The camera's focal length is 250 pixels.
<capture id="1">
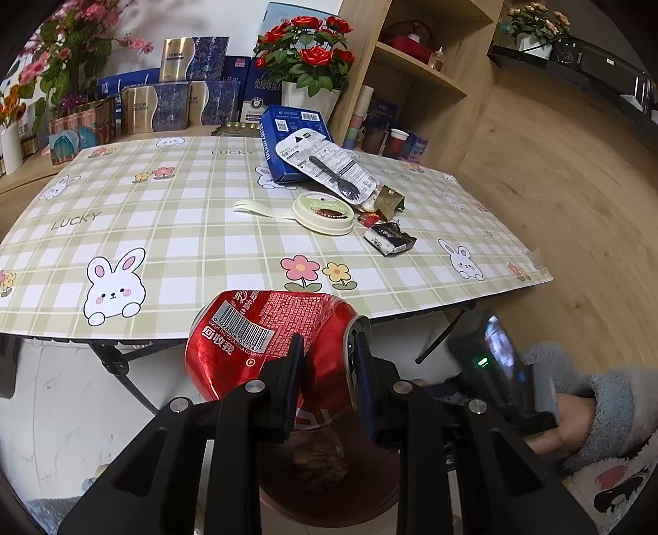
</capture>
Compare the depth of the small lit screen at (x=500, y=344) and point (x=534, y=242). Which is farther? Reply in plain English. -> Between the small lit screen at (x=500, y=344) and point (x=534, y=242), the greater distance from the camera belongs to point (x=534, y=242).
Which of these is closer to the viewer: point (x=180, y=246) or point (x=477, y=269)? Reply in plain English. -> Comparing point (x=180, y=246) and point (x=477, y=269), the smaller distance from the camera belongs to point (x=180, y=246).
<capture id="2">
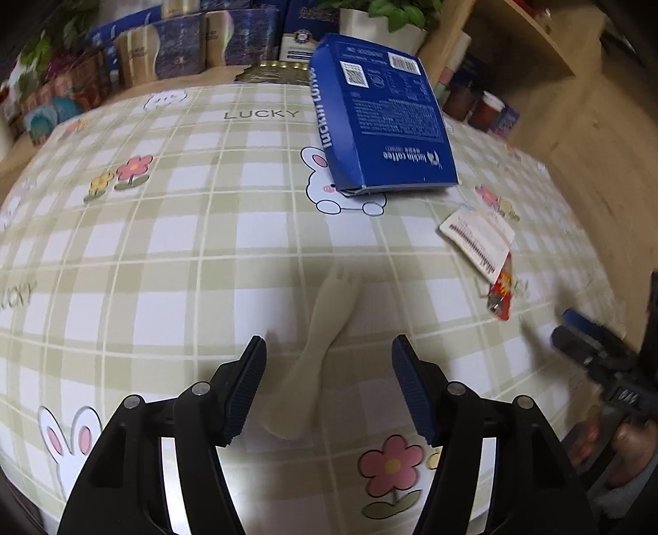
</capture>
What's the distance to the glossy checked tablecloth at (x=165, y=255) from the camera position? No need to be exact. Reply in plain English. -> In camera coordinates, the glossy checked tablecloth at (x=165, y=255) has a depth of 6 in.
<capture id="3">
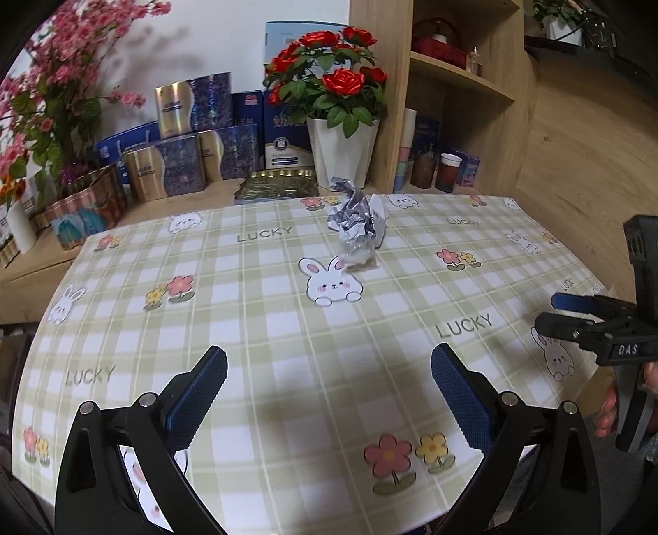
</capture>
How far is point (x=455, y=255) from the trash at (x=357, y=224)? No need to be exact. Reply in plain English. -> The real-world distance between point (x=455, y=255) and the trash at (x=357, y=224) is approximately 7 in.
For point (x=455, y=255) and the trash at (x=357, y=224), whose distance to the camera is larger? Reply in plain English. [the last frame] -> Comparing the trash at (x=357, y=224) and point (x=455, y=255), the more distant object is point (x=455, y=255).
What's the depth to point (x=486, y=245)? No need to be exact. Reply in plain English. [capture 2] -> The camera's distance to point (x=486, y=245) comes out to 8 in.
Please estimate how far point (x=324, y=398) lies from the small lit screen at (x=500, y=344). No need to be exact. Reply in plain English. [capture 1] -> The distance separating point (x=324, y=398) and the small lit screen at (x=500, y=344) is roughly 6 in.
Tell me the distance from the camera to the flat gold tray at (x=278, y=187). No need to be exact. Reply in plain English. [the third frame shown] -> The camera is separated from the flat gold tray at (x=278, y=187) by 24 in.
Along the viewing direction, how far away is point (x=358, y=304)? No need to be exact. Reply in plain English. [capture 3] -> Measured from the camera, point (x=358, y=304) is 12 in away.
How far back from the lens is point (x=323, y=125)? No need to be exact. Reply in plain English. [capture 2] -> The z-distance from the camera to point (x=323, y=125) is 6 in.
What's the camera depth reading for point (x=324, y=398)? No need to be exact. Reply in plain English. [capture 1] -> By my estimate, point (x=324, y=398) is 4 in from the camera.
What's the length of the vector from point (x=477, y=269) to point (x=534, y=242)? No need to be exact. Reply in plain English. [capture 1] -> A straight line from point (x=477, y=269) to point (x=534, y=242) would be 19 in long.
